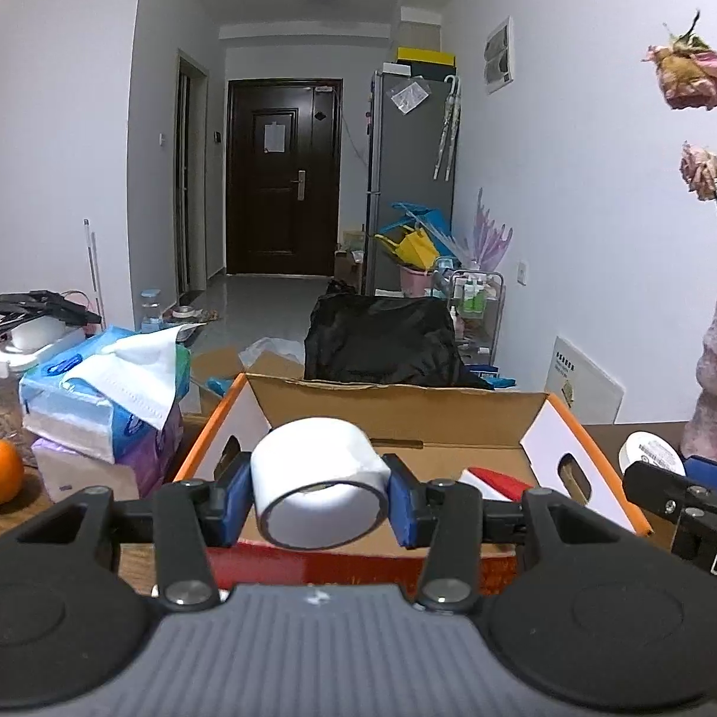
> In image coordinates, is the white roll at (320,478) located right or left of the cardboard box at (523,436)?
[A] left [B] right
A
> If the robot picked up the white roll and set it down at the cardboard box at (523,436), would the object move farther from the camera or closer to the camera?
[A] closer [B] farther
B
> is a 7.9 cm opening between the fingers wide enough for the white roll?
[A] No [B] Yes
B
